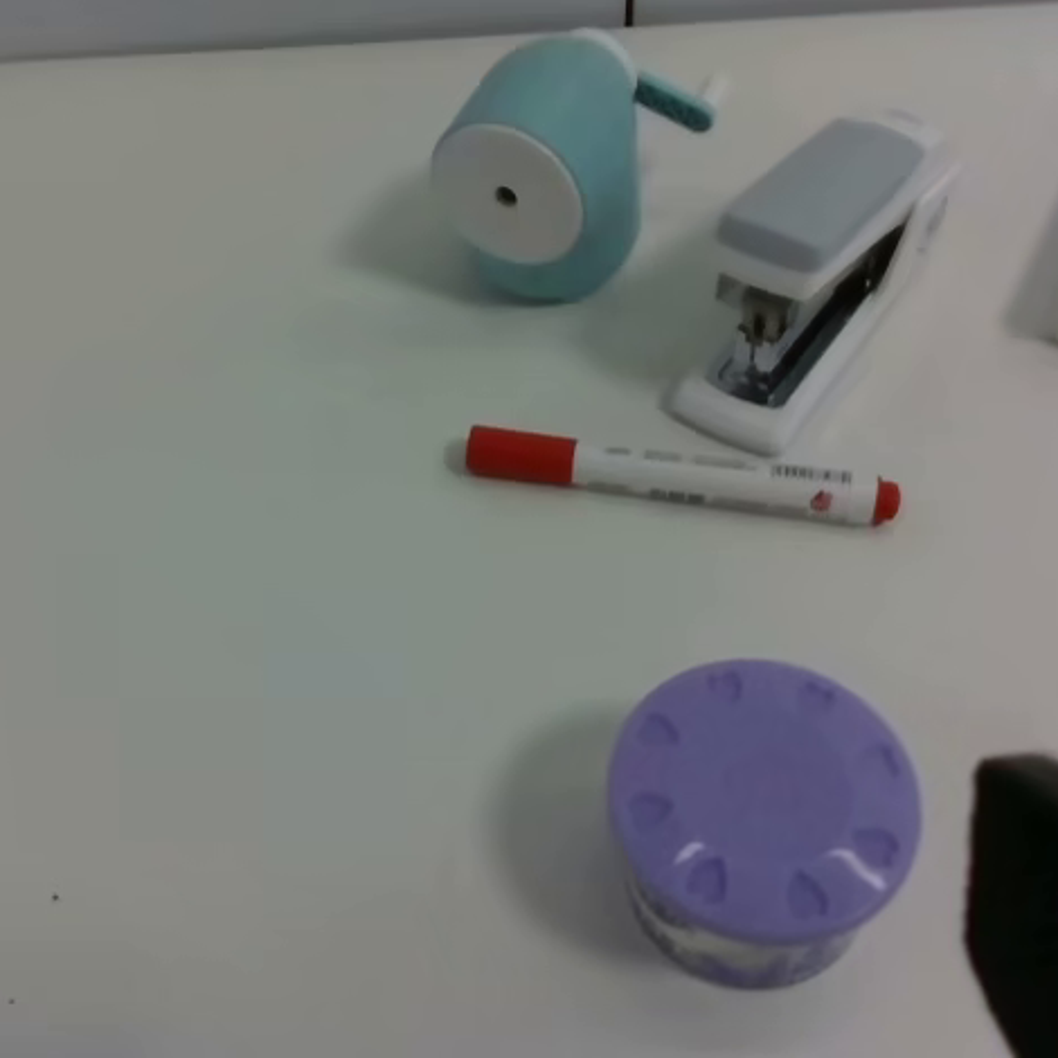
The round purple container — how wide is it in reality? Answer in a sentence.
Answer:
A grasp on the round purple container requires a jaw opening of about 7.6 centimeters.
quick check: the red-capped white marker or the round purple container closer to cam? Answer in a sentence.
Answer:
Checking the red-capped white marker against the round purple container, the one with less depth is the round purple container.
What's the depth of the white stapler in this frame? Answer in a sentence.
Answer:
The white stapler appears at a camera distance of 43.7 centimeters.
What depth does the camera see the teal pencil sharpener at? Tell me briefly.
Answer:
The depth of the teal pencil sharpener is 47.8 centimeters.
